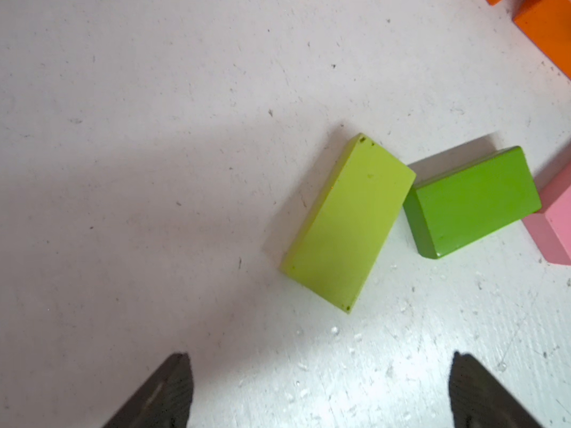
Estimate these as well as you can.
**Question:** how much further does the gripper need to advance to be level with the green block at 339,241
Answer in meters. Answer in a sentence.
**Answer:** The green block at 339,241 lies ahead of the gripper tips, along the gripper axis, by 0.048m.

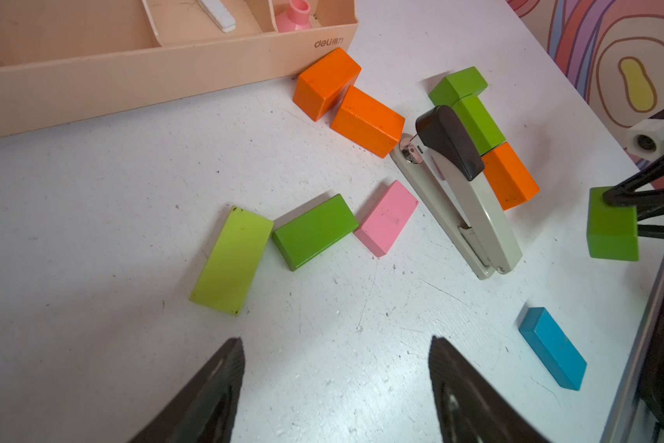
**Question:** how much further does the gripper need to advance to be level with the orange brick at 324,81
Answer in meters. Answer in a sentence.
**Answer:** The orange brick at 324,81 lies ahead of the gripper tips, along the gripper axis, by 0.179m.

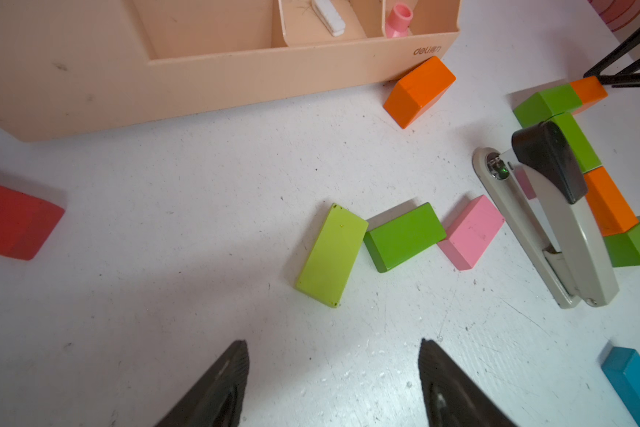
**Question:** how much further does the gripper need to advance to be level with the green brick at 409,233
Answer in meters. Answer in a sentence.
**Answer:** The green brick at 409,233 lies ahead of the gripper tips, along the gripper axis, by 0.092m.

